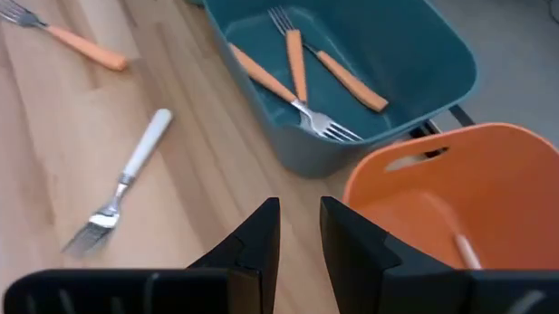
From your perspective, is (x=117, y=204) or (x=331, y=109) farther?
(x=331, y=109)

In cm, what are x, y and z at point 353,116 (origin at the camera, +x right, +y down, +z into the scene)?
(9.1, -5.0, 36.3)

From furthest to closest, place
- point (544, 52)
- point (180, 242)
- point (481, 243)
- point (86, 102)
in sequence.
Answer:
point (544, 52), point (86, 102), point (481, 243), point (180, 242)

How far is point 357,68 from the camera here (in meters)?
0.39

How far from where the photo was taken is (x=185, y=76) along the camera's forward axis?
35.6 cm

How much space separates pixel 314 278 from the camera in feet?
0.92

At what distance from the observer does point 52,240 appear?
263 millimetres

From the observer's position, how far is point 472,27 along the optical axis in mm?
1786

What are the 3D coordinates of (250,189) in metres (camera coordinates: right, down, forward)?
(-0.031, 0.034, 0.308)

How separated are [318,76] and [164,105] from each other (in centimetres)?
19.4

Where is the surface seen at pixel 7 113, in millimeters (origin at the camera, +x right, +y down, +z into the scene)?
(-291, -47, 307)

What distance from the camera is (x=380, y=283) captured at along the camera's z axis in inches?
2.46

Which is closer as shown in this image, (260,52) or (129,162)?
(129,162)

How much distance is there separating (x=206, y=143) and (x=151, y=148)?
5.7 cm

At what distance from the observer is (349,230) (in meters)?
0.08

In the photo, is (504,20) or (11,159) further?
(504,20)

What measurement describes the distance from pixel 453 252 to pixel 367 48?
0.825ft

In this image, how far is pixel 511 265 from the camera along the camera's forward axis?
0.28m

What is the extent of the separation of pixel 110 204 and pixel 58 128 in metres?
0.11

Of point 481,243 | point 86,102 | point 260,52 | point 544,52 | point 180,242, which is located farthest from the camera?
point 544,52

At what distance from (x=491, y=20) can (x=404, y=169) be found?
2.17 meters

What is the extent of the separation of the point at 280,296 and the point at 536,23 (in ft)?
8.15

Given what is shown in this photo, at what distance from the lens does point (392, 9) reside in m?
0.32
